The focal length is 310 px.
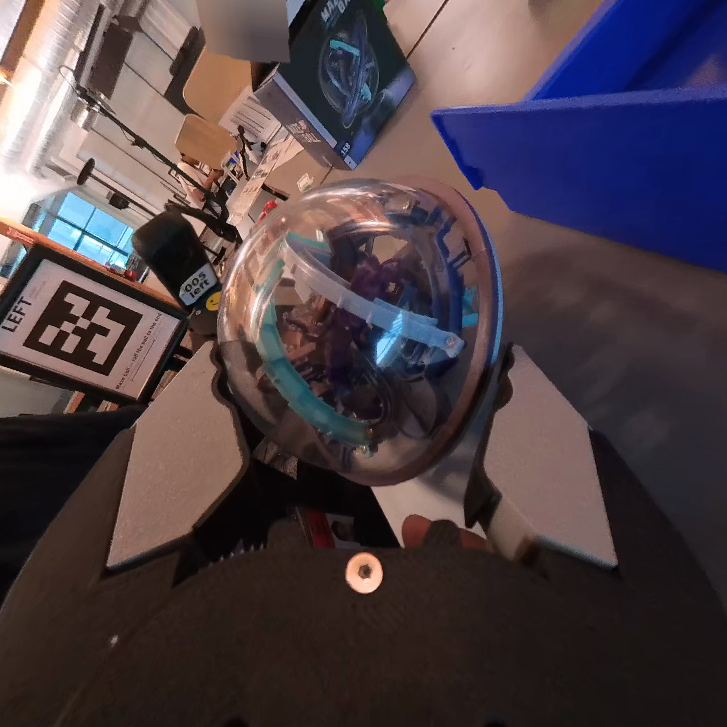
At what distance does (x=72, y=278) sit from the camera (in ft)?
2.072

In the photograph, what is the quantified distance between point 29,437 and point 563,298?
52.7cm

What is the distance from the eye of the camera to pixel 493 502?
0.067m

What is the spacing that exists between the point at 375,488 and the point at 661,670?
19.4cm

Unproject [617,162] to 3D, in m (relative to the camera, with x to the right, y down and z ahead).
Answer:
(0.103, -0.082, 0.124)

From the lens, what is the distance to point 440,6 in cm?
55.1

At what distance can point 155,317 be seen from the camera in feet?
2.272

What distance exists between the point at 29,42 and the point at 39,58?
152mm

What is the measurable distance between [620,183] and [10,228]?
577.9cm

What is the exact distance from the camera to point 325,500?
0.413 metres

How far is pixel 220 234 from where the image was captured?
336.3cm

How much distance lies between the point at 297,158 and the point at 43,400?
4727mm

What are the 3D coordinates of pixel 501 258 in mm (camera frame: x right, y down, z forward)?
(107, -81, 235)

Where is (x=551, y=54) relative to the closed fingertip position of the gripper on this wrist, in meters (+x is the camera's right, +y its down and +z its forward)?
(0.181, -0.283, 0.140)

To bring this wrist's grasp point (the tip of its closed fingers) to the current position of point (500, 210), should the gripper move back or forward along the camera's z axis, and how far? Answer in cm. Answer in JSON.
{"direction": "forward", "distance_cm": 10.3}

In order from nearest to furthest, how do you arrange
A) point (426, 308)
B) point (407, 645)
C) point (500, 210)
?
point (407, 645)
point (426, 308)
point (500, 210)

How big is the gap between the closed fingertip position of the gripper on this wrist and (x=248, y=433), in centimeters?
39.5

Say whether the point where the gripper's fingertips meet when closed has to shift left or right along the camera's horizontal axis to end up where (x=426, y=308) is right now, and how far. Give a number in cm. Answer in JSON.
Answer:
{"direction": "right", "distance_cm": 2.5}

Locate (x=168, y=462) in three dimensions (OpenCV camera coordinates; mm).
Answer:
(-47, 24, 73)

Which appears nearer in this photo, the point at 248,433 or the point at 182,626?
the point at 182,626

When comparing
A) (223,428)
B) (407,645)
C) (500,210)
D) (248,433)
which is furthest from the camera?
(248,433)

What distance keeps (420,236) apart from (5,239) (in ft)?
23.348

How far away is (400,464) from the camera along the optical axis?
123 millimetres

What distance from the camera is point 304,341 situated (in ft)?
0.410

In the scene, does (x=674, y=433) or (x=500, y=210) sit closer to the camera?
(x=674, y=433)

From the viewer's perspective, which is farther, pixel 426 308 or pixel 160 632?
pixel 426 308

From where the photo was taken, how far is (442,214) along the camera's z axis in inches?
4.99
